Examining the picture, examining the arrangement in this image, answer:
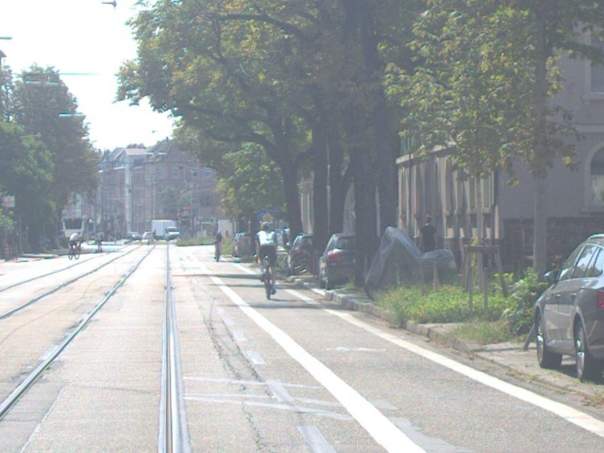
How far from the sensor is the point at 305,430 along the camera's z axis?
18141mm

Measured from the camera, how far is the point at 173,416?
19.3 meters

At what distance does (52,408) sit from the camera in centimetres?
2048

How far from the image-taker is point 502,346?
30.9 m

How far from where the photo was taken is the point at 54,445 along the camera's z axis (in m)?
16.7

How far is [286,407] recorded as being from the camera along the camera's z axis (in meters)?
20.5

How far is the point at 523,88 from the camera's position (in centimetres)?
3260

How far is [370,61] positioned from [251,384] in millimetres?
31081

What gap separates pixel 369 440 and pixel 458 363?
11571 millimetres

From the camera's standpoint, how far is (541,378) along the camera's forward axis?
2587 centimetres

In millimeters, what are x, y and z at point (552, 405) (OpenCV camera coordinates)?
(2222, 1584, 20926)

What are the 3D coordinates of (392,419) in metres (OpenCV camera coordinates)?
(0.73, 1.56, 19.14)

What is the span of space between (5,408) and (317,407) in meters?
2.73

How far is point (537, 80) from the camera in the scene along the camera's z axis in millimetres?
32507

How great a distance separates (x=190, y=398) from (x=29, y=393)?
1669mm

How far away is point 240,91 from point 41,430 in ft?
200

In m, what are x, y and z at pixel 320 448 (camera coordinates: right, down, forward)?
(0.13, 1.53, 16.35)
